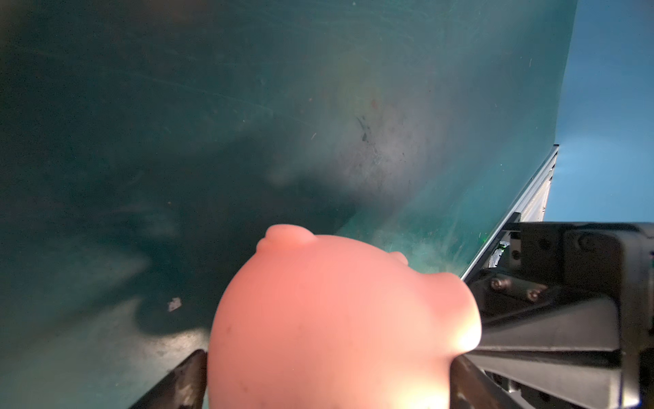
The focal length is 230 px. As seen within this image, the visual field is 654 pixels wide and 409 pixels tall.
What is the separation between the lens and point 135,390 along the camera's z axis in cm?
11.4

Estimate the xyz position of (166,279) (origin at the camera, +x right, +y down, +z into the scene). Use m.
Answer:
(-0.075, 0.030, 0.109)

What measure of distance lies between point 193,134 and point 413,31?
6.29 inches

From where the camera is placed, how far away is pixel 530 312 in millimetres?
113

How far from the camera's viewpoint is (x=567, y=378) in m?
0.101

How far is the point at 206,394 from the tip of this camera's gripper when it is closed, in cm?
5.7

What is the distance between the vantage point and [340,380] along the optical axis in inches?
2.82

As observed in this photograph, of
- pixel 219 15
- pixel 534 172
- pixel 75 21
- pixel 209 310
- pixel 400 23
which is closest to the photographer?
pixel 75 21

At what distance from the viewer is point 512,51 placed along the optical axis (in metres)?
0.254

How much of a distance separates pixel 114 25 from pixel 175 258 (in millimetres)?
86

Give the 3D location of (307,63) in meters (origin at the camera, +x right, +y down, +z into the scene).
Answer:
(-0.009, -0.074, 0.121)

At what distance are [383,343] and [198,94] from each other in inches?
4.57

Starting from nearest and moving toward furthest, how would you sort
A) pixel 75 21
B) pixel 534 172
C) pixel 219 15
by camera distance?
pixel 75 21, pixel 219 15, pixel 534 172

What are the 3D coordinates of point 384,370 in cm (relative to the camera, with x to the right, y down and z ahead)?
(2.0, 4.8, 7.4)

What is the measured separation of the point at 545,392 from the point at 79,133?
8.48 inches

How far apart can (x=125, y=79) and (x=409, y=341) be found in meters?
0.134

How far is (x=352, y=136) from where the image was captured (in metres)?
0.153

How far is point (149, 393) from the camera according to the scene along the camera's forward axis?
68mm

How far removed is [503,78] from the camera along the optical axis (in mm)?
260

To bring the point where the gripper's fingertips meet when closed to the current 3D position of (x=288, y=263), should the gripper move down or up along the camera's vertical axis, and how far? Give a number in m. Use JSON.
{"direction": "up", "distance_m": 0.032}

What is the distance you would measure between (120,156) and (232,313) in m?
0.071

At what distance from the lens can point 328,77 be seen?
0.131m

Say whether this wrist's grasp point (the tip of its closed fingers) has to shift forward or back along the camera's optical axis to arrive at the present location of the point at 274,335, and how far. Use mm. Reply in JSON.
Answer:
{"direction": "back", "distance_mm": 19}

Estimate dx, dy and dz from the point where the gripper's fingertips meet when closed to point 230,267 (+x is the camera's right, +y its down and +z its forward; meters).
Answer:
(-0.052, -0.022, 0.031)

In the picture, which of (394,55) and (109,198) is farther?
(394,55)

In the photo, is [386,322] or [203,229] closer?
[386,322]

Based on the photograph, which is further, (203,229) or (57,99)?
(203,229)
